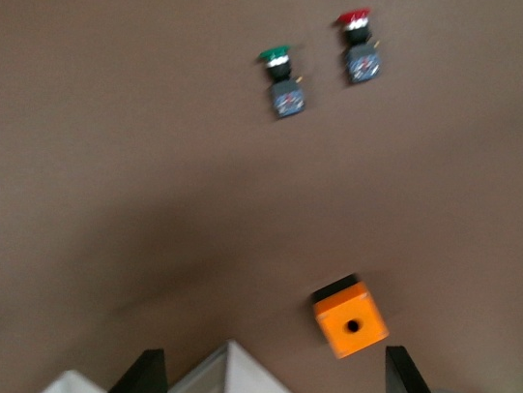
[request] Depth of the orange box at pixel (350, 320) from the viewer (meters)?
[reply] 0.514
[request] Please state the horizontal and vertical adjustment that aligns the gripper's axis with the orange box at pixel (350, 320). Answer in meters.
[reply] right 0.082 / down 0.122
